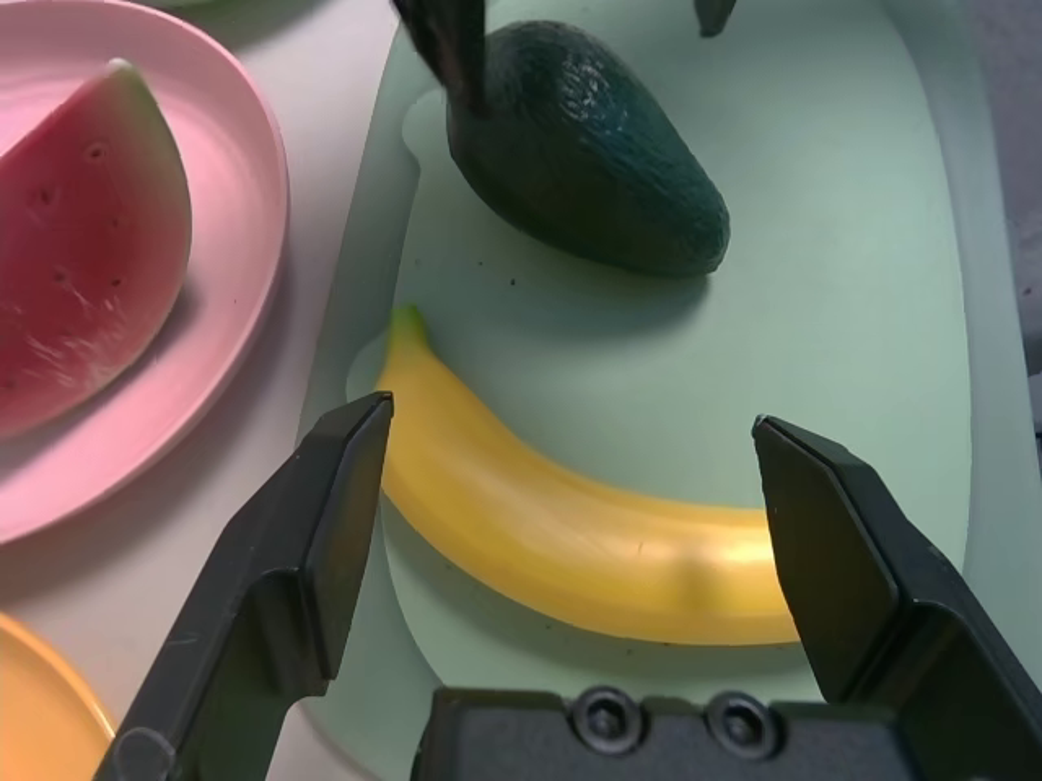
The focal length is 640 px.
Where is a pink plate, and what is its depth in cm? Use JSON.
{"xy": [67, 464], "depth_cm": 19.8}
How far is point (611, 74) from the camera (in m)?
0.18
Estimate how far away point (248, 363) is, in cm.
21.1
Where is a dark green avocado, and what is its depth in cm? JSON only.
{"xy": [562, 142], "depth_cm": 17.4}
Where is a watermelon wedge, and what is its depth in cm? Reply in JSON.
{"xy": [95, 210], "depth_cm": 16.5}
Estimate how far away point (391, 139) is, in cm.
23.5
